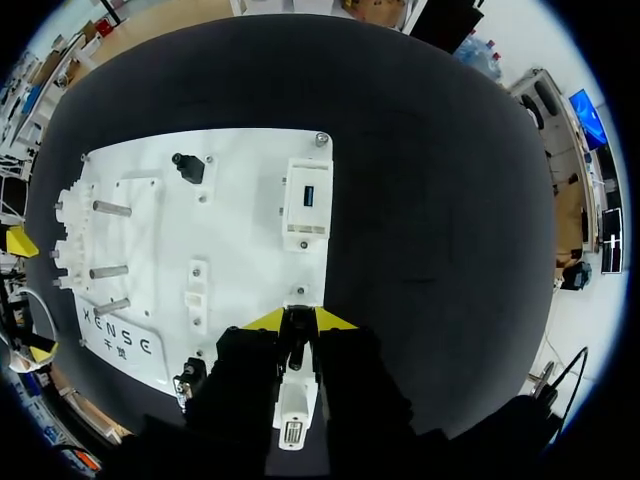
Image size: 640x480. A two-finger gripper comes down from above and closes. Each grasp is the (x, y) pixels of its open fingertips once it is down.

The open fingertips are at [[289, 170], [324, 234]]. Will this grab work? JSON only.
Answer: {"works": false, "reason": "too_narrow"}

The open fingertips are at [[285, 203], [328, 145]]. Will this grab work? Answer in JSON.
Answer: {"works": false, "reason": "finger_hits_object"}

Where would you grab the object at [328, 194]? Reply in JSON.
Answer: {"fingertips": [[270, 199], [343, 203]]}

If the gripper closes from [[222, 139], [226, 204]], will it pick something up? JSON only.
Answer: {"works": false, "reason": "misses"}

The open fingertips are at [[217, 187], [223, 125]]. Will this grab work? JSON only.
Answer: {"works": false, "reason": "slips"}

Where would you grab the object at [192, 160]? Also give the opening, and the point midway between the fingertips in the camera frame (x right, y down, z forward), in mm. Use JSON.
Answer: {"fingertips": [[189, 207], [206, 143]], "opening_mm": 48, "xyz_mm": [-78, -42, 129]}

